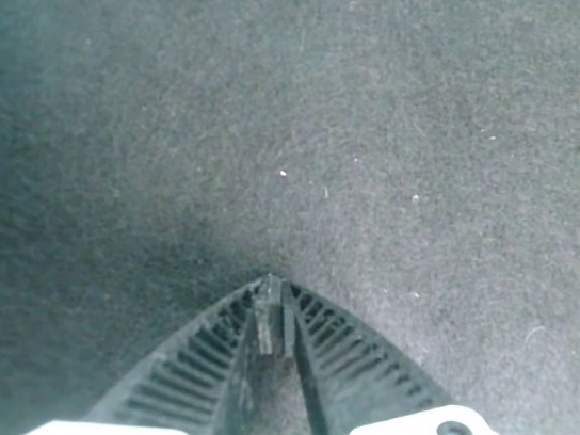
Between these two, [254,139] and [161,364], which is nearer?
[161,364]

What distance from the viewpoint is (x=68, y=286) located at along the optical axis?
0.447 feet

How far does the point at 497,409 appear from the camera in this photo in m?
0.144

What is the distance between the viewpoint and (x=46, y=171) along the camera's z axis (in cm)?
13.8

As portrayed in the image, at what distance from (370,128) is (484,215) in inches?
1.89

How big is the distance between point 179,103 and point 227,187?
1.12 inches

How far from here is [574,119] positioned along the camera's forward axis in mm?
165

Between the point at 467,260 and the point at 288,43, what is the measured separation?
9.1cm

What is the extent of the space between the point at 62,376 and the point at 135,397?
0.059 meters

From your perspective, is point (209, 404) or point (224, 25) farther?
point (224, 25)

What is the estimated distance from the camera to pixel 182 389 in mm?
90

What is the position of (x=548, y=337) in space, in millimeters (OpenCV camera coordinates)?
(84, 39, 152)

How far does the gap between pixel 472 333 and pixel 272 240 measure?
0.068m

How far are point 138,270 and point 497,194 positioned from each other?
0.382 feet

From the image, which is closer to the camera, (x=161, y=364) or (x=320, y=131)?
(x=161, y=364)

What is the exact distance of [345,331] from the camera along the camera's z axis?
0.106 meters

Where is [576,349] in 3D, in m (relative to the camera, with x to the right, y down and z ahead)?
(0.094, 0.043, 0.153)

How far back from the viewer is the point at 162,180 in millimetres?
141

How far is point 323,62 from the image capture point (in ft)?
0.513

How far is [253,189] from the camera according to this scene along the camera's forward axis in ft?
0.471

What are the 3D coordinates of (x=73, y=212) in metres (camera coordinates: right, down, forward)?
(-0.060, -0.001, 0.138)
